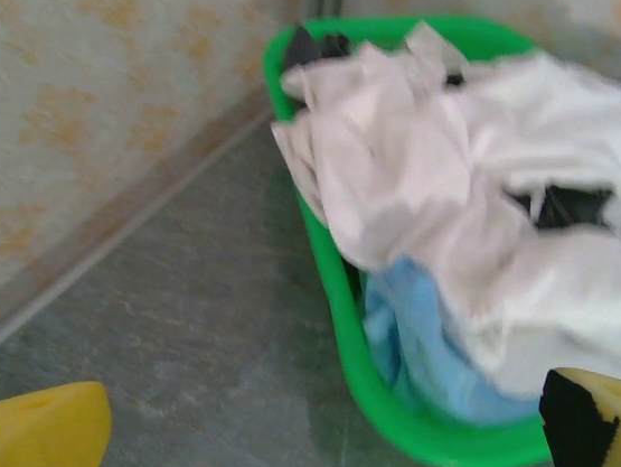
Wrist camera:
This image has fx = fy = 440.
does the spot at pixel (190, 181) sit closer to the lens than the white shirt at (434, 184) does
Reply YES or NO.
NO.
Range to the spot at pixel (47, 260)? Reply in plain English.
About 0.367 meters.
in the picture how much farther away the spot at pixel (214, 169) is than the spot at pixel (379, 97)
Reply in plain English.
0.153 meters farther.
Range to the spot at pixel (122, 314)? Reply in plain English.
Roughly 0.333 meters.
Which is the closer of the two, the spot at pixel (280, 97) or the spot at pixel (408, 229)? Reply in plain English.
The spot at pixel (408, 229) is nearer the lens.
